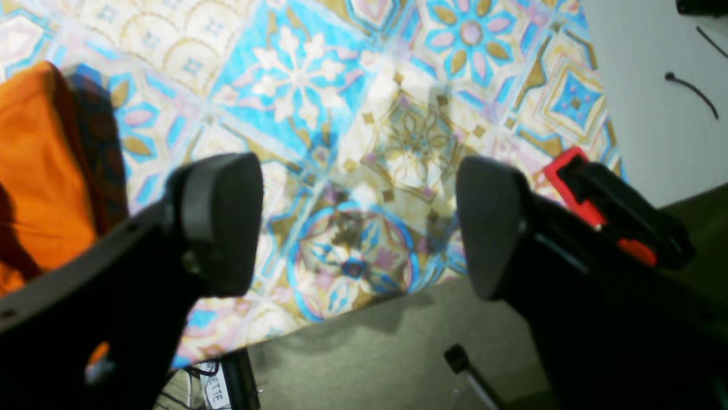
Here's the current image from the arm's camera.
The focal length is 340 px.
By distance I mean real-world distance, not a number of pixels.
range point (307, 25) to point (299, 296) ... 173mm.
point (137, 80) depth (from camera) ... 201mm.
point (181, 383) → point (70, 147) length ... 1003mm.
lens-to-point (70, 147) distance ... 177mm.
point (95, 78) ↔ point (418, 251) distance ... 226mm.
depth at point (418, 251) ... 230mm.
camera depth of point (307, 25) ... 215mm.
